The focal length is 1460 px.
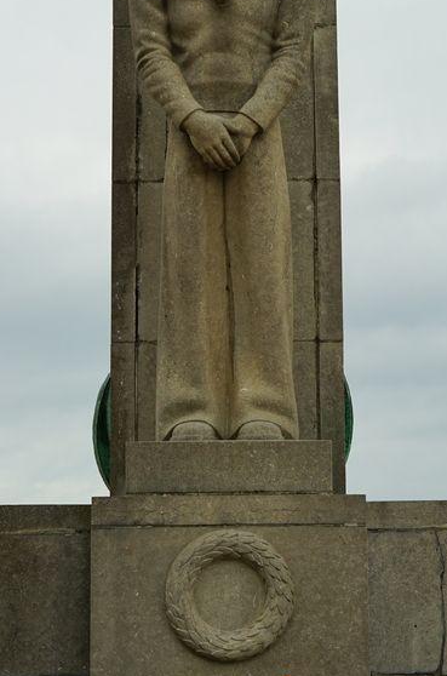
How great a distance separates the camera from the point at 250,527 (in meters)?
8.40

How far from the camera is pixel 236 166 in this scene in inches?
357

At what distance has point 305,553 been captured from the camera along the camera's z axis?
330 inches

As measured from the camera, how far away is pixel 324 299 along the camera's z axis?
10225 mm

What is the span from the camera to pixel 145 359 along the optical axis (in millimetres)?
10134

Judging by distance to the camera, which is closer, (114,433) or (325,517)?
(325,517)

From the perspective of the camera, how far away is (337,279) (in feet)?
33.6

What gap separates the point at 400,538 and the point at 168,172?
284 cm

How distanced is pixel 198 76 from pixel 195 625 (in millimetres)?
3432

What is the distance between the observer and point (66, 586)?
30.9 feet

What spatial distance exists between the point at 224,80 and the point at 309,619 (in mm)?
3404

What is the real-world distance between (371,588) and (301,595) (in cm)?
139

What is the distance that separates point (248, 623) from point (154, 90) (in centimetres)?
329

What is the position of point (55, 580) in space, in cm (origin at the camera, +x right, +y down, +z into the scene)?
(-107, 155, 942)

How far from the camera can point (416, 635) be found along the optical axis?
31.5ft

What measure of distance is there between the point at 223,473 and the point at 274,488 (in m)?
0.31

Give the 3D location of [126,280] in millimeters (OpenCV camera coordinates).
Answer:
(-676, -402, 10177)

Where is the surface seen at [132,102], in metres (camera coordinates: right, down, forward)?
(-0.64, -1.67, 10.26)

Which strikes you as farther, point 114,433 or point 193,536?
point 114,433

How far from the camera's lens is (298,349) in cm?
1015
